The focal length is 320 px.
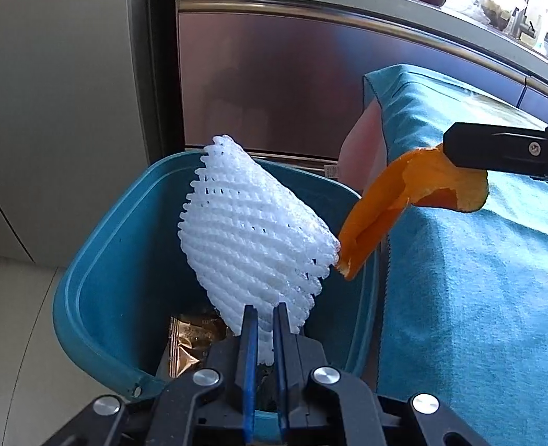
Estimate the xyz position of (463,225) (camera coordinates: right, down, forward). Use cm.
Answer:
(10.8, 0.0, 16.1)

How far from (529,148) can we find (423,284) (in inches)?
3.17

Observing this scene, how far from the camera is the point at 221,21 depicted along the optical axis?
1.527 feet

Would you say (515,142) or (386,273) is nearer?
(515,142)

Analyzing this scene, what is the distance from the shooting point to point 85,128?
50.9cm

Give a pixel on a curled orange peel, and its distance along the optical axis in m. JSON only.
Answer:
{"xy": [384, 206], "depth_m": 0.128}

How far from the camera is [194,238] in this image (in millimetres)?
163

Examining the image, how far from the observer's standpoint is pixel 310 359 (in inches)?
3.53

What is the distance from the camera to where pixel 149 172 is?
241mm

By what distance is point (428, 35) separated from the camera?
1.503ft

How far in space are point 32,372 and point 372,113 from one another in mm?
1038

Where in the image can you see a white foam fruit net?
(253, 238)

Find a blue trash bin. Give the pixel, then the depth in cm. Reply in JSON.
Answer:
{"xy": [102, 280], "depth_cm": 19.9}

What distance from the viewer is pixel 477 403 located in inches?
3.66

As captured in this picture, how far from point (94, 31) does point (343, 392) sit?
54.5 cm

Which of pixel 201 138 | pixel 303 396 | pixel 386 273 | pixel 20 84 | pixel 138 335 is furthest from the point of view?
pixel 201 138

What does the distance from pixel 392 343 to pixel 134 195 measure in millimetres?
203

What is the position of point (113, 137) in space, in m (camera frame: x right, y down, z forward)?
(-0.296, -0.160, 0.529)

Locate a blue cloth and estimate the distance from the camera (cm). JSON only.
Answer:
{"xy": [493, 270], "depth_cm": 14.0}

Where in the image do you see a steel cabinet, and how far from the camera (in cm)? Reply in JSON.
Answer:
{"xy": [286, 82], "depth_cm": 55.2}

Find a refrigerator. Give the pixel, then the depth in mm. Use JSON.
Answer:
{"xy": [24, 76], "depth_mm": 411}

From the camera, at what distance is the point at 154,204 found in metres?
0.253

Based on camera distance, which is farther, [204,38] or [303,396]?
[204,38]
